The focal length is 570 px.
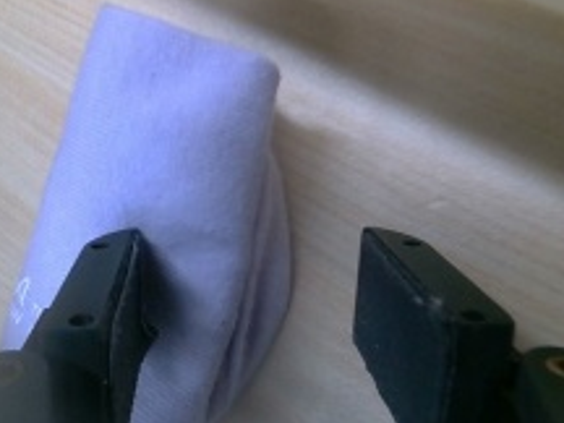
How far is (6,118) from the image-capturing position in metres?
0.152

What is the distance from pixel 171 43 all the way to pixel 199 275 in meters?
0.038

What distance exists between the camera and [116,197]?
3.70 inches

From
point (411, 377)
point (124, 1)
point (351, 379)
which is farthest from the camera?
point (124, 1)

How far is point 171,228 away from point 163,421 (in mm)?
31

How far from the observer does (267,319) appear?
117 millimetres

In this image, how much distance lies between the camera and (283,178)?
0.397ft

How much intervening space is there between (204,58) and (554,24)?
6.0cm

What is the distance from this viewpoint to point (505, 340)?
71 millimetres

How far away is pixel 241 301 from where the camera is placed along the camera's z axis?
0.316 ft

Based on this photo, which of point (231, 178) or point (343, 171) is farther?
point (343, 171)

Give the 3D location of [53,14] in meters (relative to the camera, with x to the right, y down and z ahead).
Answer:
(-0.061, -0.053, 0.148)

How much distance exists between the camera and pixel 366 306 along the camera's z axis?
0.094 metres

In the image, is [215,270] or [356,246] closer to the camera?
[215,270]

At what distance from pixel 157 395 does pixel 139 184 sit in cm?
3.5

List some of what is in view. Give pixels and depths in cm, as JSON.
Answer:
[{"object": "folded lilac cloth", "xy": [171, 173], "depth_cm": 9.1}]

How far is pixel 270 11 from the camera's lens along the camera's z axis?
12.4cm

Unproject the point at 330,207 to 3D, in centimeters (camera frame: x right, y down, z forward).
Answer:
(0.9, -0.1, 11.7)
